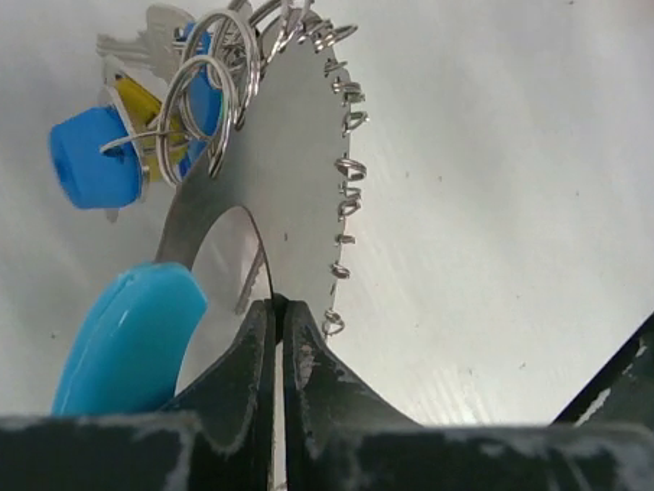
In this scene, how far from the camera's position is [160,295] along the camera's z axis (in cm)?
8.1

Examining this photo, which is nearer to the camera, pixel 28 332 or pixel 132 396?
pixel 132 396

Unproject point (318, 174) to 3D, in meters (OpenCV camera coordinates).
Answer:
(-0.003, -0.019, 0.154)

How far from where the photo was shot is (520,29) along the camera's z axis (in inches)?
11.97

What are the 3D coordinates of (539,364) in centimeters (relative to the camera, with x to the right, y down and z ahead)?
(11.8, 6.6, 32.2)

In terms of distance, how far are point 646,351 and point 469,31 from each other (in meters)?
0.238

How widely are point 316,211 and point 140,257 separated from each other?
0.248ft

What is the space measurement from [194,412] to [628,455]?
0.058 m

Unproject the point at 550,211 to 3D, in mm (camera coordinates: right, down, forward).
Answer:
(125, -19, 323)

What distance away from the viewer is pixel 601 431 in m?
0.035

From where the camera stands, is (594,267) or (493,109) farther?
(594,267)

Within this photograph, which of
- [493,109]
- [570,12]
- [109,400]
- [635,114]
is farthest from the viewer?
[635,114]

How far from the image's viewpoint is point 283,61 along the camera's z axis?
0.441ft

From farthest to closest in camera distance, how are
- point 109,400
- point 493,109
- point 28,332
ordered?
point 493,109 > point 28,332 > point 109,400

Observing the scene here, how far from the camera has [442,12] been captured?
0.273m

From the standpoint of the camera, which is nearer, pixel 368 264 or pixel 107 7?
pixel 107 7

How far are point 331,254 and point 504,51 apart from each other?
187mm

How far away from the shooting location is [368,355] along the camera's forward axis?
256 millimetres

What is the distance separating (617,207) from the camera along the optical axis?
35.8 centimetres

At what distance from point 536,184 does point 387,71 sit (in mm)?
114

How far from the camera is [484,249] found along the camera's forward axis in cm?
29.4

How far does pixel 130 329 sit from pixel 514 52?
28.3cm

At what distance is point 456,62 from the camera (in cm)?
28.0
